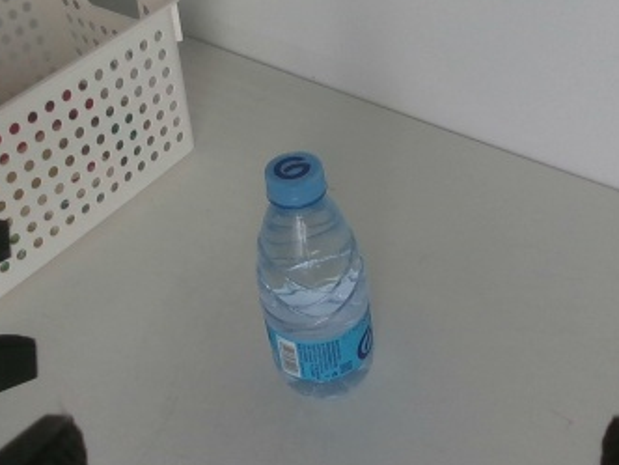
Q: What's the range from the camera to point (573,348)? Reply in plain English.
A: I'd estimate 21.0 inches.
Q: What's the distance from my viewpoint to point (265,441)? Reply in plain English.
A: About 19.8 inches.
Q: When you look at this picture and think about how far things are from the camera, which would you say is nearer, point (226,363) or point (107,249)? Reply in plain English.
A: point (226,363)
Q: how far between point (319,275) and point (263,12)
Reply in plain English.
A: approx 16.1 inches
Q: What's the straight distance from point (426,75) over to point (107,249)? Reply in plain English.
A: That's roughly 11.7 inches.
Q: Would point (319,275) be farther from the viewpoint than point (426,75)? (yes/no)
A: no
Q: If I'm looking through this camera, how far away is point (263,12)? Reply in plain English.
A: Point (263,12) sits about 31.1 inches away.
